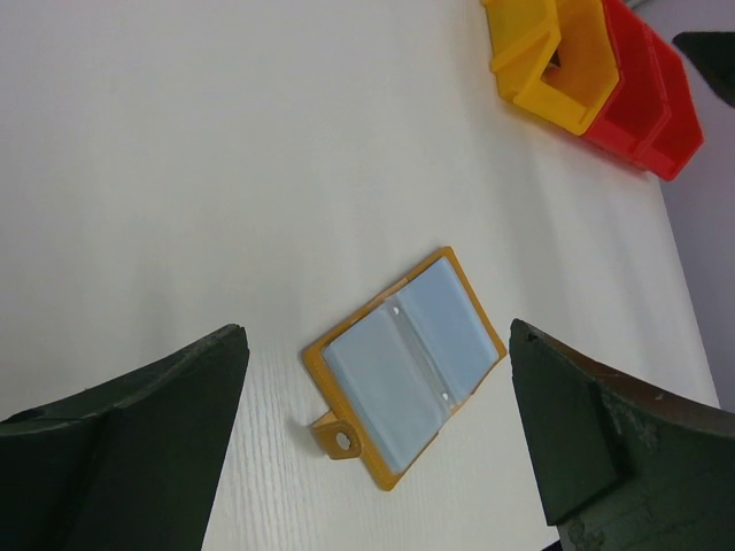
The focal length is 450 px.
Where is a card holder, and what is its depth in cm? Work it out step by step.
Location: (399, 366)
Edge pixels: (358, 310), (443, 424)
Size in the image = √((443 - 358)² + (424 - 310)²) = 142 px
True size ≈ 9.9 cm
Distance from the camera = focal length · true size / size in the image = 450 · 9.9 / 142 = 31.4 cm
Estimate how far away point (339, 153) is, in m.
0.323
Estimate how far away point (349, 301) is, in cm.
29.8
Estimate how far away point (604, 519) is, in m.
0.086
